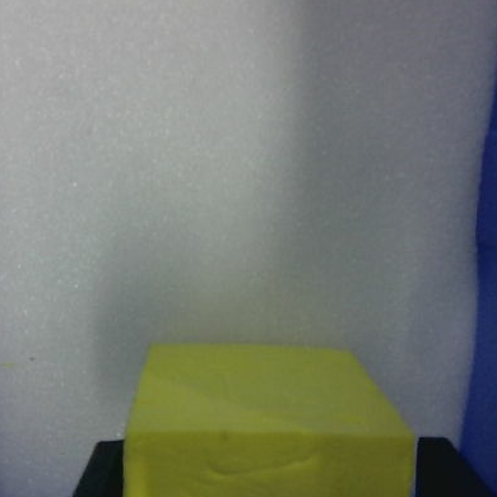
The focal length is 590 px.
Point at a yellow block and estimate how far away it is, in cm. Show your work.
Location: (265, 449)
Endpoints: (124, 450), (414, 450)
Size in the image = 414 - 124 = 290 px
Actual size: about 6.1 cm
Distance from the camera = focal length * actual size / size in the image = 590 * 6.1 / 290 = 12.4 cm
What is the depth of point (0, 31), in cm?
16.2
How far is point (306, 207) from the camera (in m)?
0.17
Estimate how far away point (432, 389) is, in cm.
18.4
